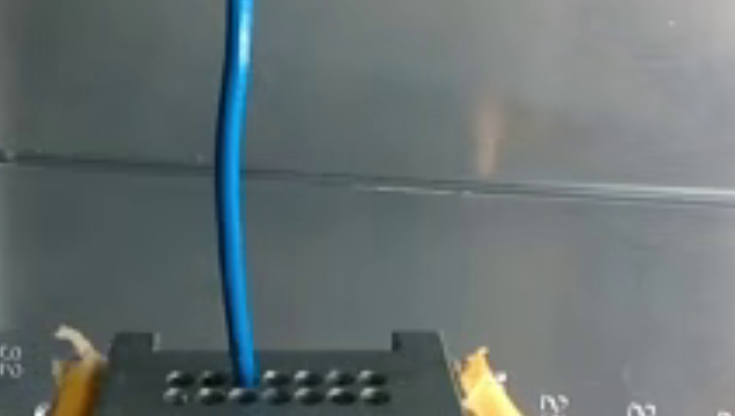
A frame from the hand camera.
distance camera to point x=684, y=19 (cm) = 23.3
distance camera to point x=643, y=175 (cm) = 24.2
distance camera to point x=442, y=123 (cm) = 24.3
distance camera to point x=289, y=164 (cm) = 24.8
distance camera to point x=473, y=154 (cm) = 24.4
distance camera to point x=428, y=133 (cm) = 24.3
